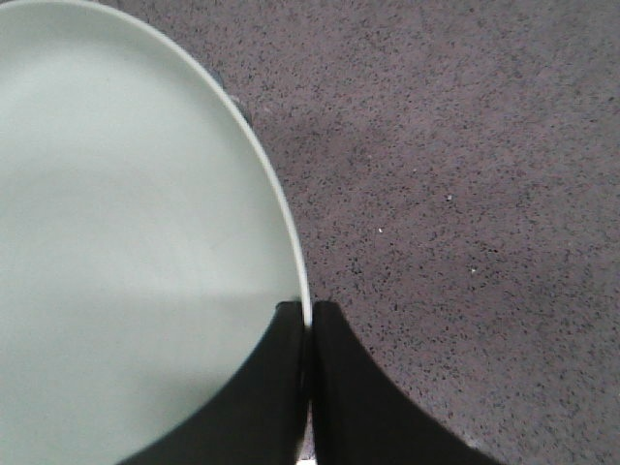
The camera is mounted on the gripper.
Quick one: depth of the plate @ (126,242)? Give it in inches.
6.1 in or so.
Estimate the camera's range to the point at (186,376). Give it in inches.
It's about 5.9 in away.
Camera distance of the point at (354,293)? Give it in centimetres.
Approximately 30.8 cm.
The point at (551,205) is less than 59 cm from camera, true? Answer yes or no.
Yes
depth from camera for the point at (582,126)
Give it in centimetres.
That's 35.2 cm.
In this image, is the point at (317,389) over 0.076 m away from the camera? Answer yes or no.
Yes
